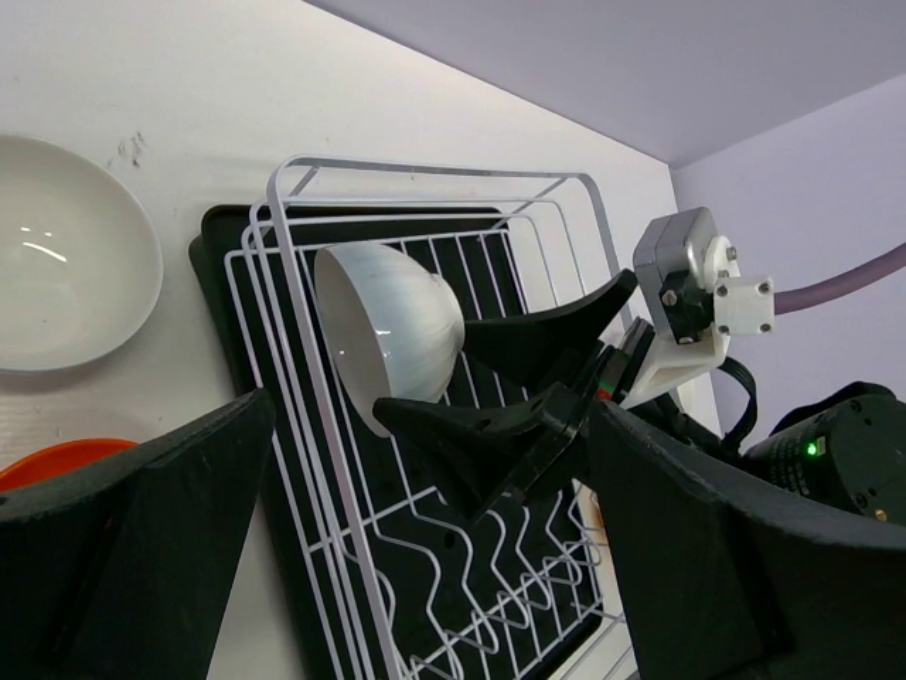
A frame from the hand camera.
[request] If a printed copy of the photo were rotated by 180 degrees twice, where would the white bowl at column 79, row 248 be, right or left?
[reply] Left
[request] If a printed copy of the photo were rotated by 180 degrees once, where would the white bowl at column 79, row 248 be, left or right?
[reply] Right
